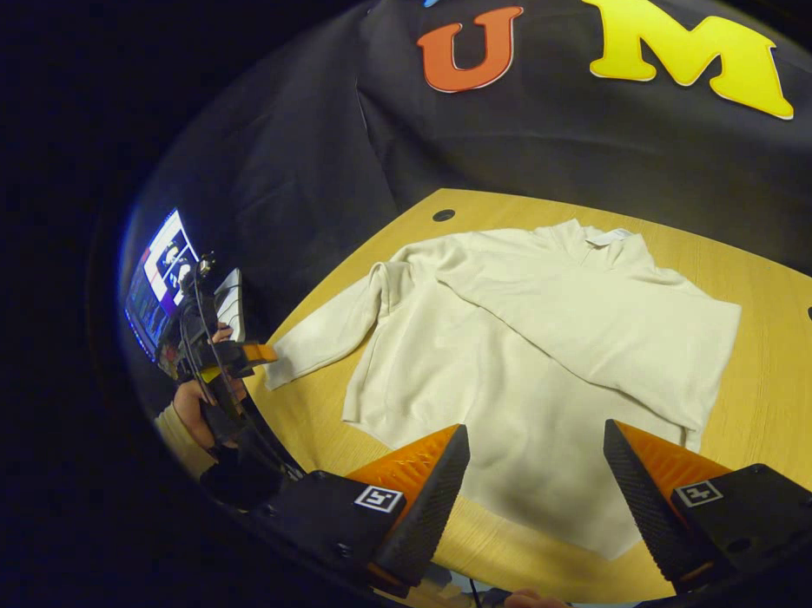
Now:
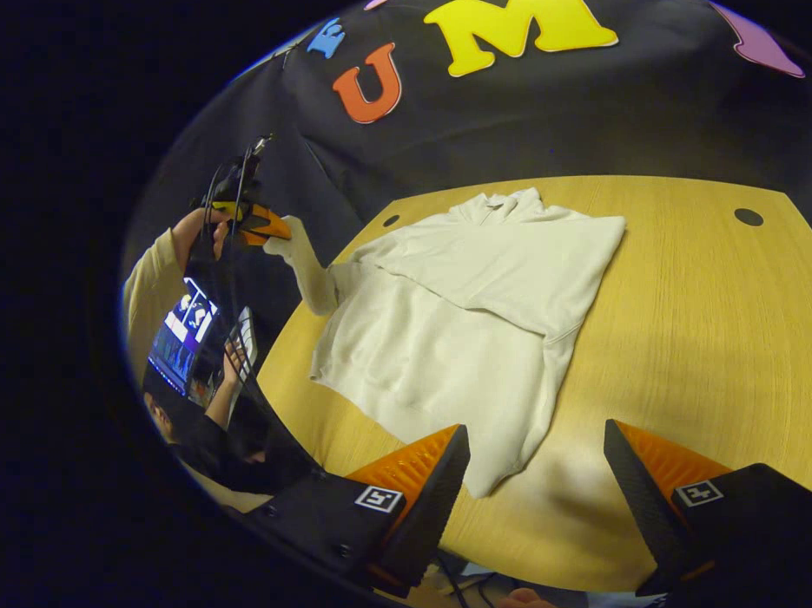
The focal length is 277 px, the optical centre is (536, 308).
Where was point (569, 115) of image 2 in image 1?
[698, 167]
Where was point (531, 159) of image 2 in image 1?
[634, 195]
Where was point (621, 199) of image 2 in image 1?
[722, 274]
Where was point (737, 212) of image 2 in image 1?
[809, 310]
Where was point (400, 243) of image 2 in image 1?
[472, 257]
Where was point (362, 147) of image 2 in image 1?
[427, 118]
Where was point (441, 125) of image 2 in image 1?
[546, 123]
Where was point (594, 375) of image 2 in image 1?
hidden
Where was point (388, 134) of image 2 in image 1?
[468, 112]
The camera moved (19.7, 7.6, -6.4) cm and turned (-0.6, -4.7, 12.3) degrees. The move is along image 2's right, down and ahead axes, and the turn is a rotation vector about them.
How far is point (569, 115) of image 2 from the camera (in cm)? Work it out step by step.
In image 1: (698, 167)
Lens distortion: too large to triangulate
Estimated depth ~ 43.2 cm
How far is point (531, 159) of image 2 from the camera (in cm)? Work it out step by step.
In image 1: (634, 195)
Lens distortion: too large to triangulate
Estimated depth ~ 56.5 cm
